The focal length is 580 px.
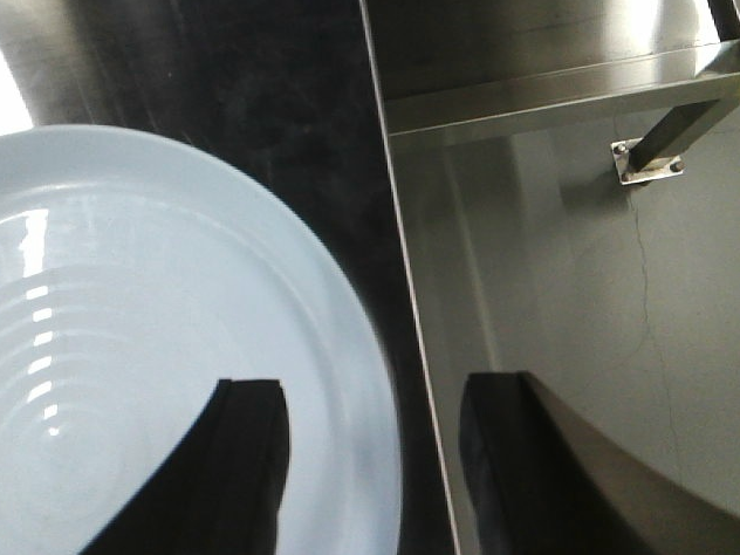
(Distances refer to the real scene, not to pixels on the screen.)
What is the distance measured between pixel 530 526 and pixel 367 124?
0.433ft

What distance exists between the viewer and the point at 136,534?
73 millimetres

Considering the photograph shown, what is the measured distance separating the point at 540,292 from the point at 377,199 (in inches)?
33.77

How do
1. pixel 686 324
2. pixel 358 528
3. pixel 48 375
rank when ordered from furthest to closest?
pixel 686 324
pixel 48 375
pixel 358 528

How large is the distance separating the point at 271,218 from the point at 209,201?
0.071 ft

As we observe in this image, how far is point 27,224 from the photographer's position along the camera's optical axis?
0.582 ft

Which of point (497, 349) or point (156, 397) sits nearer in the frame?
point (156, 397)

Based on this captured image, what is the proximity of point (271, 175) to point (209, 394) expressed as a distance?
67 millimetres

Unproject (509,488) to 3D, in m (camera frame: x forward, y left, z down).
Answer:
(0.084, -0.020, 0.030)

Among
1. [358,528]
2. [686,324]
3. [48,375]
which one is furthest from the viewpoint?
[686,324]

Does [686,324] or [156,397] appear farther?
[686,324]

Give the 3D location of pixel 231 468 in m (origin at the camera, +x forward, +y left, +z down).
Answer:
(0.087, 0.020, 0.028)

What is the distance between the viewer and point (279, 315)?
0.168 metres

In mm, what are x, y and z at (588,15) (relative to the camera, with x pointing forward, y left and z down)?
(637, -240, -288)

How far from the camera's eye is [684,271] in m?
0.958

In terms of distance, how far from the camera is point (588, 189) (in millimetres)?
1006

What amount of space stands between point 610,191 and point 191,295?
96.1 cm

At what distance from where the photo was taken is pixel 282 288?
168 mm

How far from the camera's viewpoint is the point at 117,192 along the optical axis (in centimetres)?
17.4

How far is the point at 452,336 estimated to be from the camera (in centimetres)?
98.2

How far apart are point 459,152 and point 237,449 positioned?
101.5 centimetres

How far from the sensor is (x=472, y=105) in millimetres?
619
